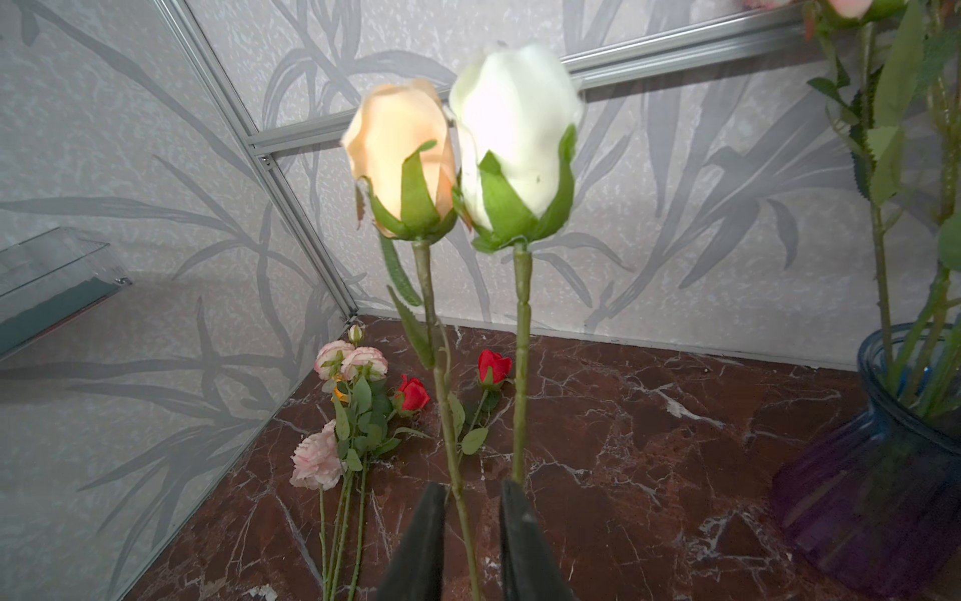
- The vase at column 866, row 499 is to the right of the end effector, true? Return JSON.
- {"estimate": true}
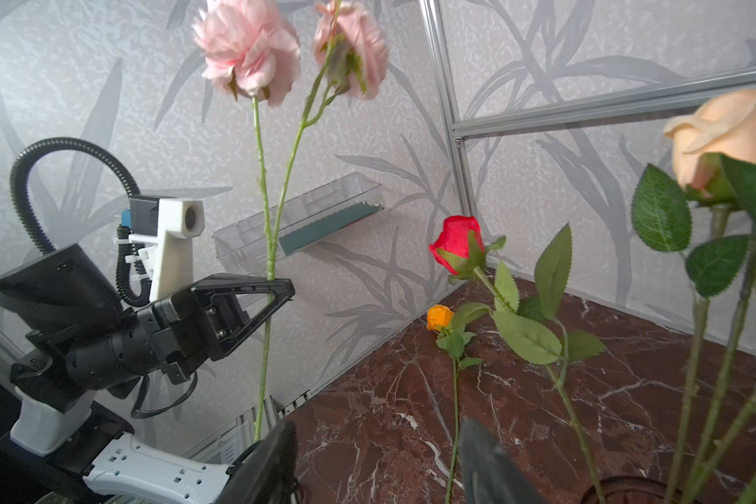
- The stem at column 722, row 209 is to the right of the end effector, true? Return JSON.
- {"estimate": true}
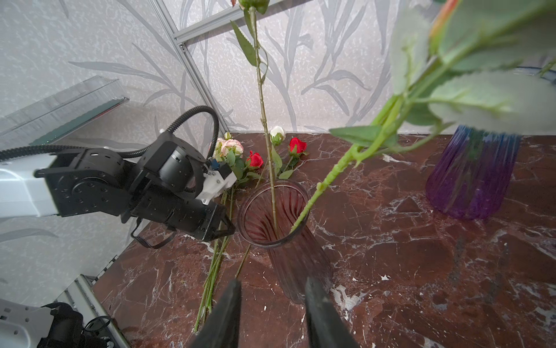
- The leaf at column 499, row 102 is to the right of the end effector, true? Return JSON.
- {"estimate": true}
